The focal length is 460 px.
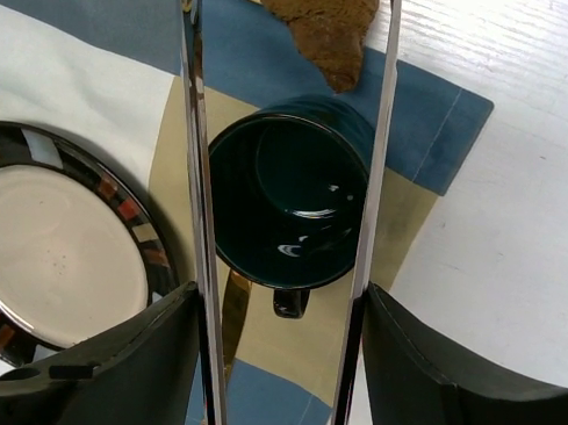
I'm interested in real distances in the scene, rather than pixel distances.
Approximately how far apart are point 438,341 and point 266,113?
0.136 meters

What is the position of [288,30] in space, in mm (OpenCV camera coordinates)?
(3, -101, 261)

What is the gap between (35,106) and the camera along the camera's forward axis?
0.319 metres

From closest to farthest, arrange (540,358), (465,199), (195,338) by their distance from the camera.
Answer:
(195,338), (465,199), (540,358)

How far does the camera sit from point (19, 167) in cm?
32.9

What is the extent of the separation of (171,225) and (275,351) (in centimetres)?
12.6

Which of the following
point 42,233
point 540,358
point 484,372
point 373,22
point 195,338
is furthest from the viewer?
point 42,233

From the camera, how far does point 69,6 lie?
0.940 feet

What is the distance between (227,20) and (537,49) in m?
0.171

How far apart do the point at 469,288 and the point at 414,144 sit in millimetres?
107

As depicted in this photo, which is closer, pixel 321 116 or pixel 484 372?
pixel 484 372

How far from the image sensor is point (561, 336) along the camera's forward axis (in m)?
0.294

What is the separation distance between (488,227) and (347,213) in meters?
0.089

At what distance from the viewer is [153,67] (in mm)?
289

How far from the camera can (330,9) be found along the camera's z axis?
23.1 cm

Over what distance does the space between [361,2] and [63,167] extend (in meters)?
0.220

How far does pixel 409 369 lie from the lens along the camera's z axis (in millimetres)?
82

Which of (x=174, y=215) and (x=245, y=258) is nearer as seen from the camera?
(x=245, y=258)

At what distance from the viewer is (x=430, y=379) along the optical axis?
0.231ft

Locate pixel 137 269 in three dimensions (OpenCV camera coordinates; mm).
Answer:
(-109, 43, 341)

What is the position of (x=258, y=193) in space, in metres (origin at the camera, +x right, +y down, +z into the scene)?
(-0.016, -0.012, 0.292)

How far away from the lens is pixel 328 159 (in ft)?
0.914

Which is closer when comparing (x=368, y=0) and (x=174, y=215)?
(x=368, y=0)
